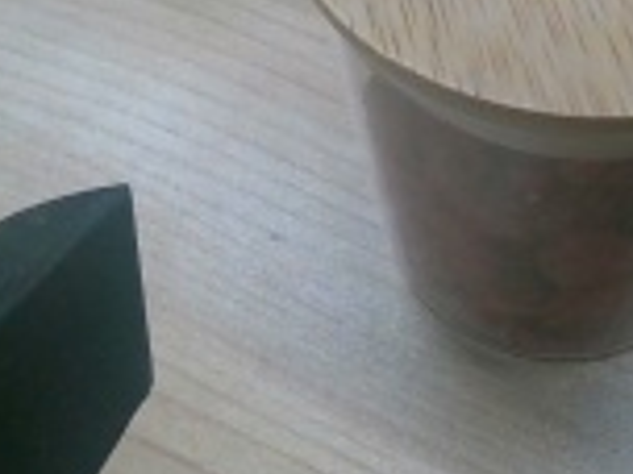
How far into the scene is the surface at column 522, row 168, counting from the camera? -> Roughly 9.2 centimeters from the viewpoint.
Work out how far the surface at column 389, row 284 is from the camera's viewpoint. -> Roughly 16.4 centimeters.
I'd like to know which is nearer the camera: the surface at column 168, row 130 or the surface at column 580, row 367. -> I'd say the surface at column 580, row 367.
